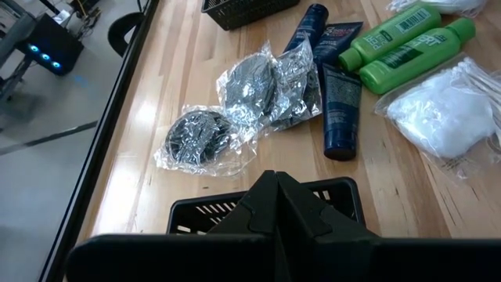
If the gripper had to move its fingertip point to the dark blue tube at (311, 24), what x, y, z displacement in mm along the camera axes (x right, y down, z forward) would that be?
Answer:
(63, -165, 200)
